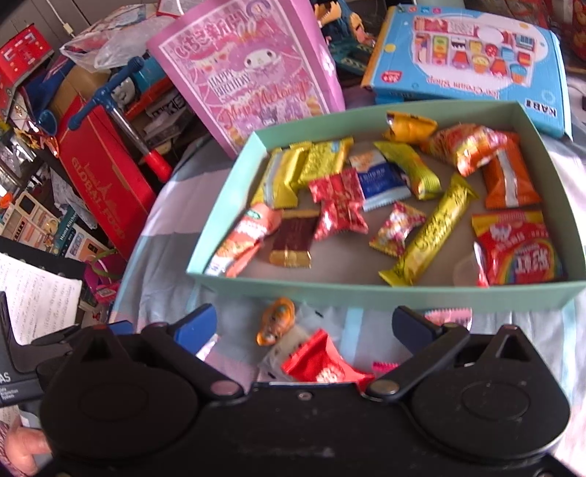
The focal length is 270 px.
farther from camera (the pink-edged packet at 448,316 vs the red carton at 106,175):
red carton
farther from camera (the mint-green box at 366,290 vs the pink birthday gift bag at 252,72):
pink birthday gift bag
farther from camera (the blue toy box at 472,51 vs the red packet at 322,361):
blue toy box
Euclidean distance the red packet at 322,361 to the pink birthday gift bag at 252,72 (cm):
37.0
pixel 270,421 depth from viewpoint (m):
0.046
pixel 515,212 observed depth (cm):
20.8
